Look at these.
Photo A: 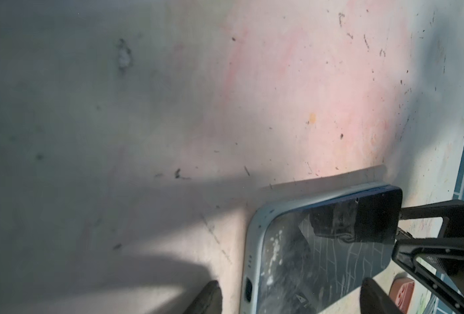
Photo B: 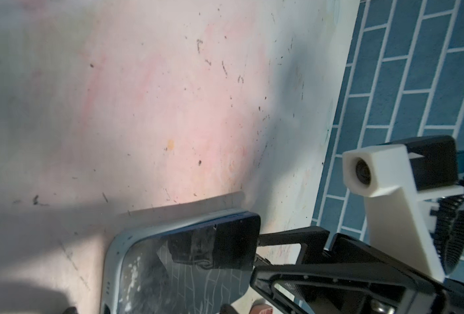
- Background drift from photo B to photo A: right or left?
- right
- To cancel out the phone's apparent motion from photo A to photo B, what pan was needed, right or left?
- left
